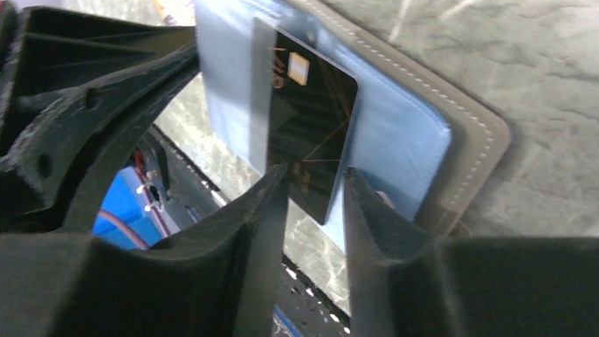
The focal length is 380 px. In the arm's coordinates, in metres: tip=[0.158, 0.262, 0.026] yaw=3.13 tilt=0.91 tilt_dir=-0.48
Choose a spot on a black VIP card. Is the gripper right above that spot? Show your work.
Black VIP card: pixel (315, 90)
Spot straight below the gripper: (325, 167)
Gap right in the picture ≈ -0.005 m
Gap up in the picture ≈ 0.032 m
Picture right, in the arm's axes = (cos(yaw), sin(yaw)) = (cos(3.13), sin(3.13)) = (-1.000, 0.012)
Picture up, in the arm's axes = (-sin(yaw), cos(yaw)) = (-0.012, -1.000)
Move = gap right * picture right + gap up * picture up = -0.005 * (-1.000, 0.012) + 0.032 * (-0.012, -1.000) = (0.005, -0.032) m
Target = tip + move = (0.158, 0.262) + (0.005, -0.032) = (0.163, 0.230) m
Length of the move = sqrt(0.005^2 + (-0.032)^2) = 0.032 m
Lined up (within 0.02 m)? 0.032 >= 0.02, so no
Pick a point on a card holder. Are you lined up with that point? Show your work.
Card holder: pixel (431, 175)
Spot straight below the gripper: (325, 167)
Gap right in the picture ≈ 0.046 m
Gap up in the picture ≈ 0.020 m, after correcting for the viewing angle (in raw pixels, the point is below the landing spot)
Picture right, in the arm's axes = (cos(yaw), sin(yaw)) = (cos(3.13), sin(3.13)) = (-1.000, 0.012)
Picture up, in the arm's axes = (-sin(yaw), cos(yaw)) = (-0.012, -1.000)
Move = gap right * picture right + gap up * picture up = 0.046 * (-1.000, 0.012) + 0.020 * (-0.012, -1.000) = (-0.046, -0.019) m
Target = tip + move = (0.158, 0.262) + (-0.046, -0.019) = (0.112, 0.243) m
Length of the move = sqrt((-0.046)^2 + (-0.019)^2) = 0.050 m
Lined up (within 0.02 m)? 0.050 >= 0.02, so no
